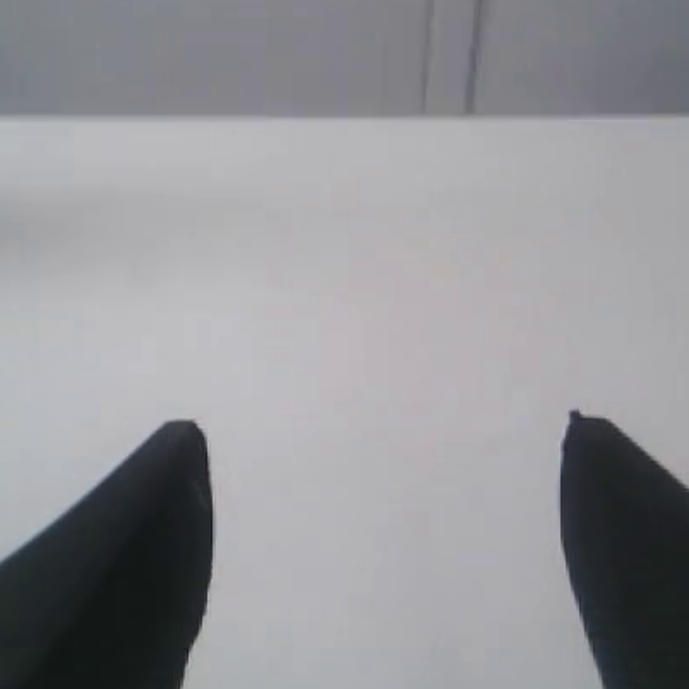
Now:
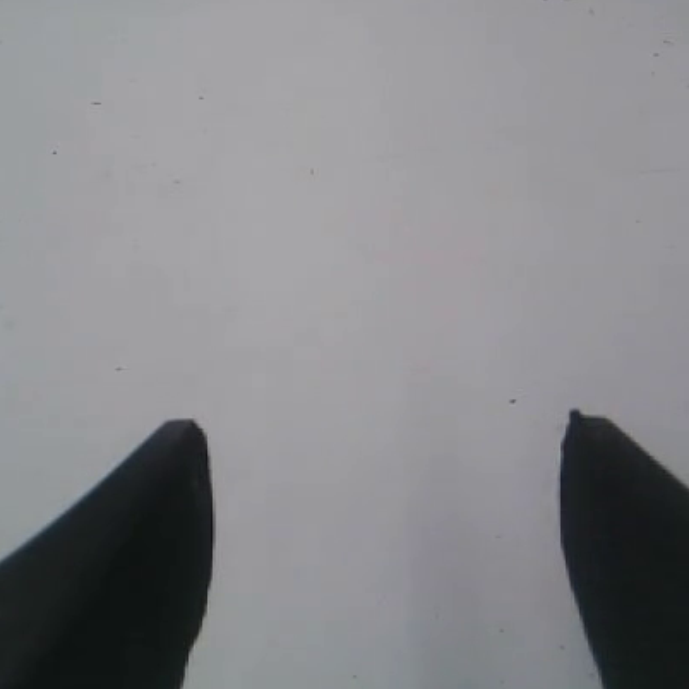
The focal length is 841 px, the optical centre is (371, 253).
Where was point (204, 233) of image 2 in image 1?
hidden
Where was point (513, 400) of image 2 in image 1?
out of view
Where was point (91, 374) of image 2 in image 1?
out of view
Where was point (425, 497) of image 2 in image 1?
out of view
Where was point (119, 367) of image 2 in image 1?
out of view
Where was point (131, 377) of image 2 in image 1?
out of view
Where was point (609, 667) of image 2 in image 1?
on the gripper
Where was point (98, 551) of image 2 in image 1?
on the gripper
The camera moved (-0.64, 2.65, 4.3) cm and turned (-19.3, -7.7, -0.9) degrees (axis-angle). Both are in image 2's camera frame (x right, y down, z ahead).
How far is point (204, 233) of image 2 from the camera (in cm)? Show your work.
Match in image 1: hidden, so can't triangulate
Estimated depth ~ 30.3 cm
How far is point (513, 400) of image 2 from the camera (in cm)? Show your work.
Match in image 1: out of view, so can't triangulate
Estimated depth ~ 26.1 cm
